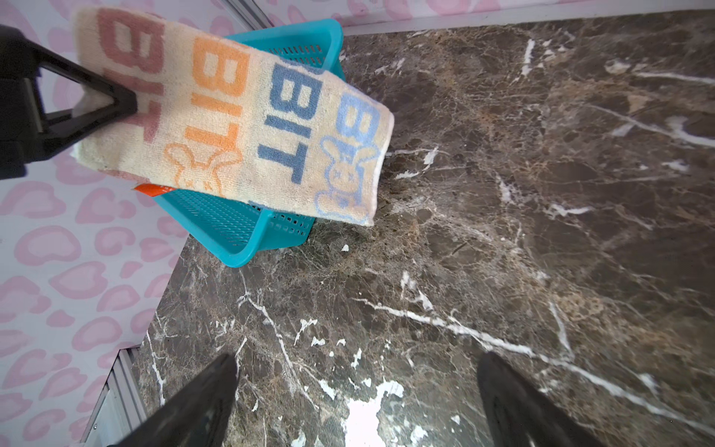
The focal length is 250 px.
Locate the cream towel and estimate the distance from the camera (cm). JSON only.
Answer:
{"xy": [248, 127], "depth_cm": 21.7}

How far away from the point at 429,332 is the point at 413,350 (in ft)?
0.077

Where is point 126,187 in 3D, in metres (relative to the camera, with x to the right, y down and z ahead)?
(-0.436, -0.065, 0.474)

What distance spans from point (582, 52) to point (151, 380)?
2.517 feet

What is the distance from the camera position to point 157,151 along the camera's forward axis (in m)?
0.211

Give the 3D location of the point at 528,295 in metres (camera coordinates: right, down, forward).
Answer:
(0.145, 0.056, 0.210)

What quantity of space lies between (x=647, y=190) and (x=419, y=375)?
23.1 centimetres

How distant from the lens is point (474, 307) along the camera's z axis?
0.228m

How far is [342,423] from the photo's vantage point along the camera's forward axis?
0.265 metres

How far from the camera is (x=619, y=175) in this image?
198 millimetres

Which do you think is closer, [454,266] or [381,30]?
[454,266]

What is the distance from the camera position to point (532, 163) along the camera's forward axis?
231 millimetres

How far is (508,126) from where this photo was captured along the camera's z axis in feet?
0.818

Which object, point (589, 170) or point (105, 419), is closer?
point (589, 170)

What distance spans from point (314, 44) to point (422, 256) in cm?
25.7

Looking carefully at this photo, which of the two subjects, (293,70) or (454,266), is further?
(454,266)

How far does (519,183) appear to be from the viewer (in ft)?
0.763

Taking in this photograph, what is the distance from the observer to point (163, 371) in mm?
453
